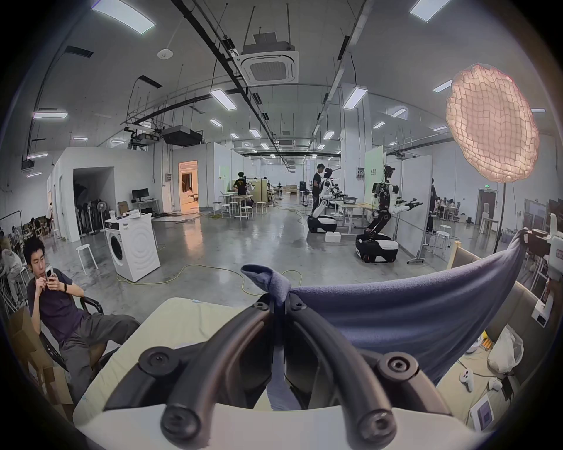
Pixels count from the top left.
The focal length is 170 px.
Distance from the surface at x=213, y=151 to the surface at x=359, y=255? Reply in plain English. The surface at x=213, y=151 lies at a distance from the surface at x=359, y=255 of about 6.27 metres.
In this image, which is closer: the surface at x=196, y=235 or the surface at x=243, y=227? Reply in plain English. For the surface at x=196, y=235 versus the surface at x=243, y=227, closer to the camera is the surface at x=196, y=235.
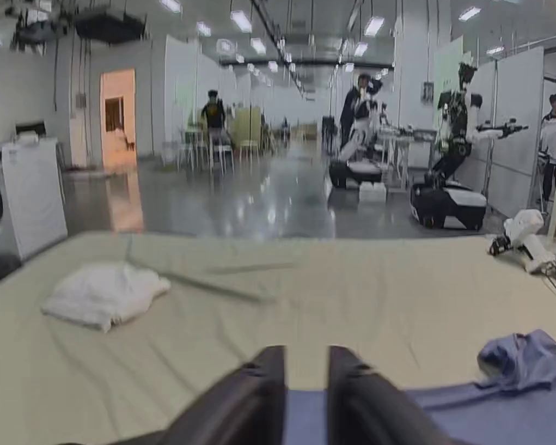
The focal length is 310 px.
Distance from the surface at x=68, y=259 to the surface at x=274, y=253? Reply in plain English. The surface at x=68, y=259 lies at a distance from the surface at x=274, y=253 of about 0.68 metres.
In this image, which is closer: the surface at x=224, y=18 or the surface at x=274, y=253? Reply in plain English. For the surface at x=224, y=18 versus the surface at x=274, y=253, closer to the camera is the surface at x=274, y=253.
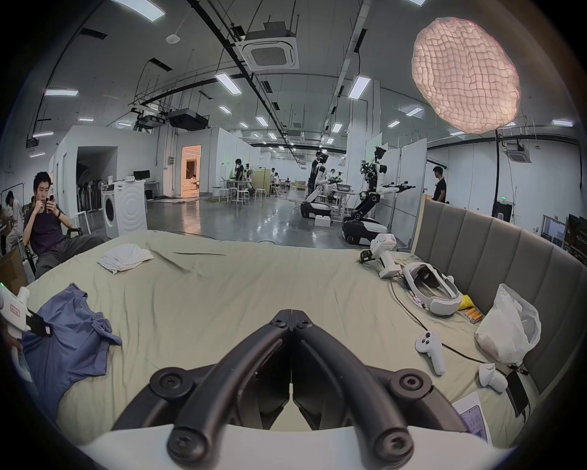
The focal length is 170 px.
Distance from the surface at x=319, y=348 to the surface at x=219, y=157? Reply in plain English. The surface at x=319, y=348 lies at a distance from the surface at x=219, y=157 of about 7.39 metres.
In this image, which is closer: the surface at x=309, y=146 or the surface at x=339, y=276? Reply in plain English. For the surface at x=309, y=146 versus the surface at x=339, y=276, closer to the camera is the surface at x=339, y=276.
